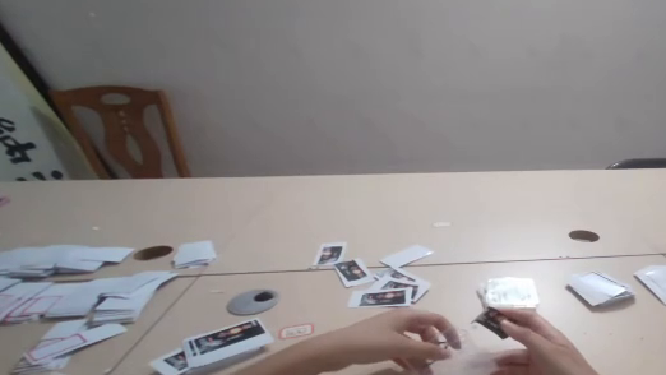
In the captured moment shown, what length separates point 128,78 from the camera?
2179mm

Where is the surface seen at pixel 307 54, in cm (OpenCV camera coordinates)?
(-7.5, -76.1, 209.3)

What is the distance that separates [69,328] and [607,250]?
741 millimetres

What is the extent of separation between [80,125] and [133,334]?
6.993ft

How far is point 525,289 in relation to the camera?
0.476m

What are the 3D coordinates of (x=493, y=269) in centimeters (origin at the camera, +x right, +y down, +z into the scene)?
(22.3, 15.3, 53.6)

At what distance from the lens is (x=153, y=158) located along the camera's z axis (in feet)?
7.772

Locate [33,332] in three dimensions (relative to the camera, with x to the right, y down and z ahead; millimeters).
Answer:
(-343, 238, 600)

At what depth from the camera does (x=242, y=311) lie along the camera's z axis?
562 mm

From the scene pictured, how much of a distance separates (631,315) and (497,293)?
0.579ft

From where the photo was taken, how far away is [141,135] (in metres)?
2.335

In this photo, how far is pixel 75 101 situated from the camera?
236.0cm

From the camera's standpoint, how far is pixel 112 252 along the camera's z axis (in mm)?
789

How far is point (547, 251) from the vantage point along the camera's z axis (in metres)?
0.567

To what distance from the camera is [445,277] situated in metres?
0.560
